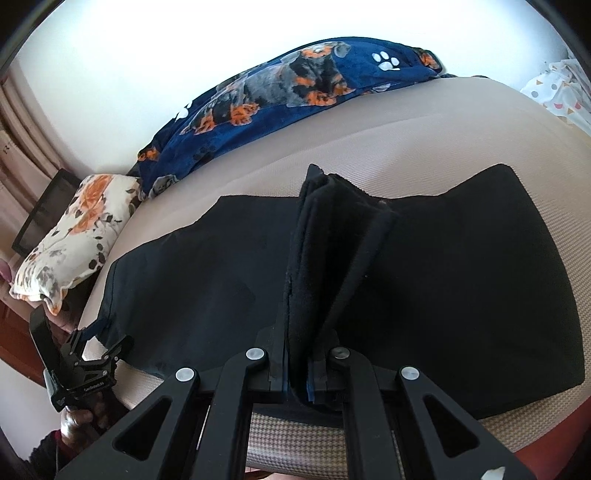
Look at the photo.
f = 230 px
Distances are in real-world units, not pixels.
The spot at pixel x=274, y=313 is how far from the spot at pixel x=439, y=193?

18.1 cm.

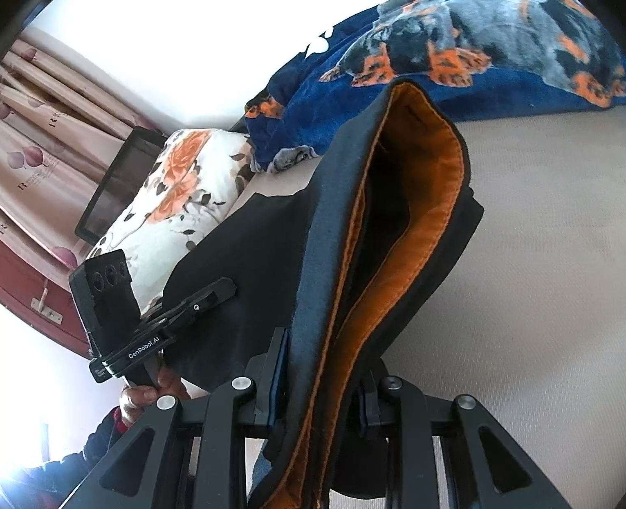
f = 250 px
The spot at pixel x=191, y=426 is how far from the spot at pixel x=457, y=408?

8.4 cm.

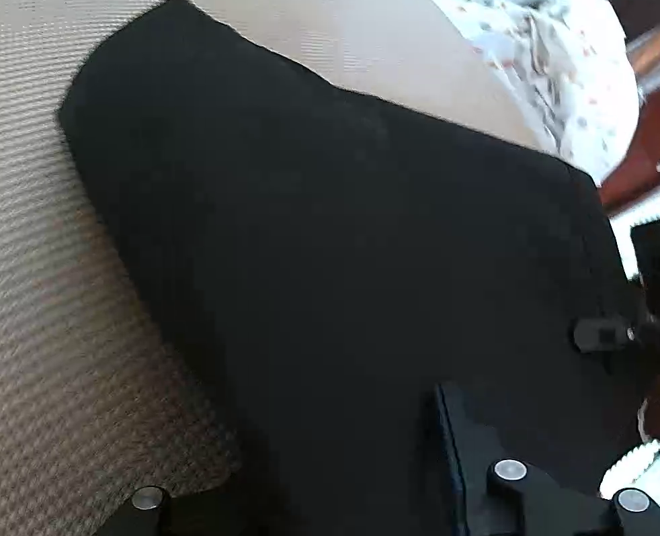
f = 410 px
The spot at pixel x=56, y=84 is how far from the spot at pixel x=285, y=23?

15.5 cm.

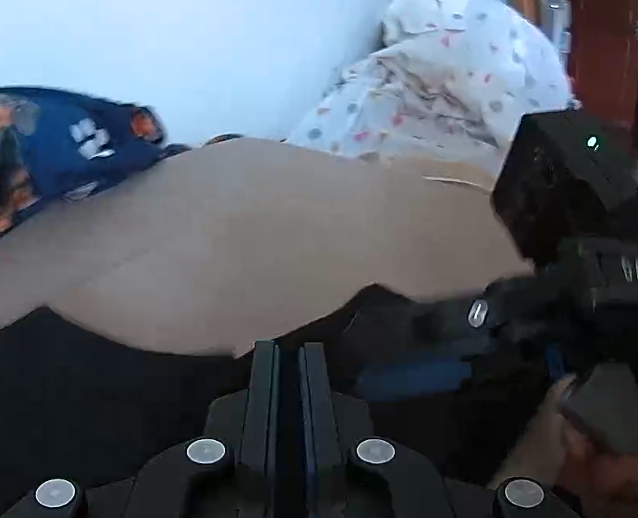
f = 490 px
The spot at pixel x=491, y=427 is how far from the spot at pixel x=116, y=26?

74.2 cm.

